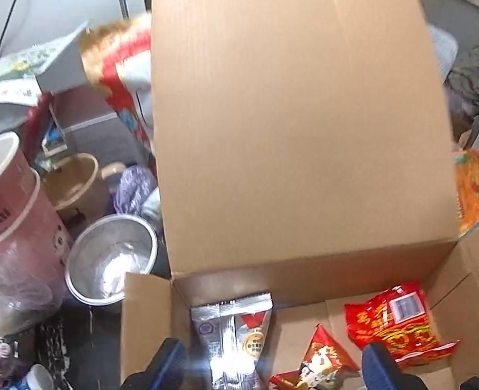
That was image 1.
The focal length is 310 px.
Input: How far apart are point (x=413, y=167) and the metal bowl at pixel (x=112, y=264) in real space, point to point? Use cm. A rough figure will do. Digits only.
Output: 30
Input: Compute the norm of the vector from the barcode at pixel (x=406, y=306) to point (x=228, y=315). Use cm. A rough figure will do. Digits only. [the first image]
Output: 16
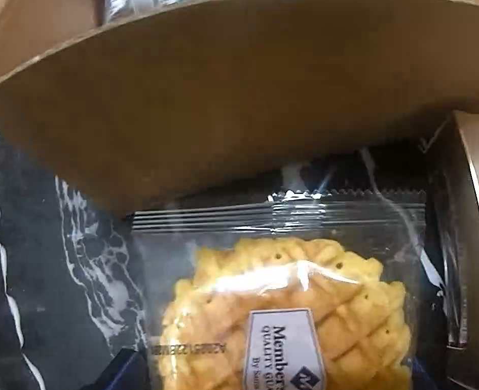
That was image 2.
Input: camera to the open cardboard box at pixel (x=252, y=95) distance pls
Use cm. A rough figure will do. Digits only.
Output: 8
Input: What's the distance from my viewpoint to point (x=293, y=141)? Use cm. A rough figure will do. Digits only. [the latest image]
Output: 11
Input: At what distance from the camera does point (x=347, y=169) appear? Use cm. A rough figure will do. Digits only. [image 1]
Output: 21
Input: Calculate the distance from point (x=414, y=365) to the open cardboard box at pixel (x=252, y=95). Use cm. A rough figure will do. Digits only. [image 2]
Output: 10
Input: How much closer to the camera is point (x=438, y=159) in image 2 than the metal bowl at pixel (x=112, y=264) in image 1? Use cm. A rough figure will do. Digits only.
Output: 19
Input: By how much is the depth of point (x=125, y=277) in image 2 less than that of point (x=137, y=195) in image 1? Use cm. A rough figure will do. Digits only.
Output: 21
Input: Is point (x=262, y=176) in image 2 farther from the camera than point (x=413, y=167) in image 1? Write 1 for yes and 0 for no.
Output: 0
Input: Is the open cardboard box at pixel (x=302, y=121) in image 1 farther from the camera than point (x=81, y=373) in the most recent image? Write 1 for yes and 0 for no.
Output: 1
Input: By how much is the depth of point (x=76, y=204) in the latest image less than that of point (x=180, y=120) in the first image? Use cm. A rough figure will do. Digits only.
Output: 7
